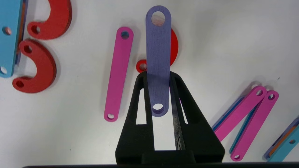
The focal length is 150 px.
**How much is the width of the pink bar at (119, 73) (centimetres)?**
approx. 2 cm

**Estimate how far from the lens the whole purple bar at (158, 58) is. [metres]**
approx. 0.12 m

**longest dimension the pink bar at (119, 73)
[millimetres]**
approx. 130 mm

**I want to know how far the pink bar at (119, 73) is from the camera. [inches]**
approx. 7 in

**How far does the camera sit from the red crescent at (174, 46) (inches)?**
approx. 7 in

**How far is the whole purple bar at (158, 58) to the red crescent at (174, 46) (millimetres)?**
approx. 75 mm

